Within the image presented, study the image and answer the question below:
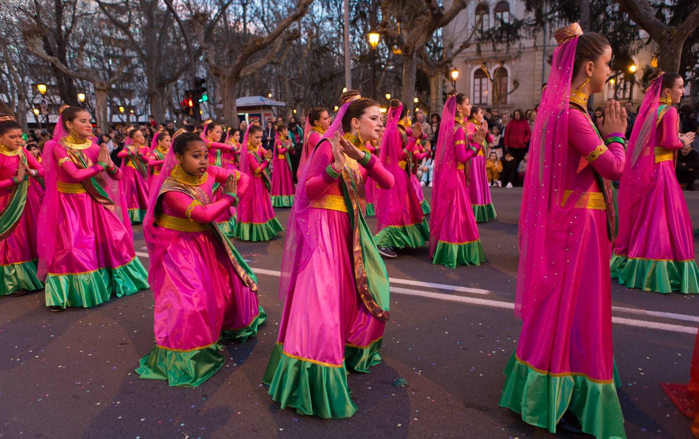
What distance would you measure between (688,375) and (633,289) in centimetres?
193

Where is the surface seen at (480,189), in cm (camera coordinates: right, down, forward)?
(234, -54, 864)

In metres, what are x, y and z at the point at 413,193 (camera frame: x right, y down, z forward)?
(0.91, -0.37, 6.91)

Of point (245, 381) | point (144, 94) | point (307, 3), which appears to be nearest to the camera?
point (245, 381)

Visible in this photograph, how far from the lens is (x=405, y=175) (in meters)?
6.86

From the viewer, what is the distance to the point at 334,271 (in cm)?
292

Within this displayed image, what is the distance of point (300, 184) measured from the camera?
10.3 feet

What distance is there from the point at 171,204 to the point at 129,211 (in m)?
7.27

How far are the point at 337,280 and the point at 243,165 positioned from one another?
233 inches

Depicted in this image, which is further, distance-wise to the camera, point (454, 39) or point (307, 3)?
point (454, 39)

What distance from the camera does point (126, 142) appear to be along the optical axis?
33.7 ft

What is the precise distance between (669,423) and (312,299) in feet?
6.98

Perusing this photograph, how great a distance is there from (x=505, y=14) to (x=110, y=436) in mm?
38838

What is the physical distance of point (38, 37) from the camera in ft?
70.5

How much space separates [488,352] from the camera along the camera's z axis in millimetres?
3670

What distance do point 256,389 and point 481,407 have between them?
57.7 inches

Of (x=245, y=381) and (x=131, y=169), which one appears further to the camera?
(x=131, y=169)

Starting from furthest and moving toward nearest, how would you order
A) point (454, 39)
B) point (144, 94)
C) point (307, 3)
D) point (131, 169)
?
point (144, 94)
point (454, 39)
point (307, 3)
point (131, 169)

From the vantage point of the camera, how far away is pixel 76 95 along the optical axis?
26328 millimetres

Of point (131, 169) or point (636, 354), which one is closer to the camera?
point (636, 354)

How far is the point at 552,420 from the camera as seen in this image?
99.5 inches

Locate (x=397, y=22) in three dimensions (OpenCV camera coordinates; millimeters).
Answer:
(2115, -8773, 21516)

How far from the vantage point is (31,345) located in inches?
163
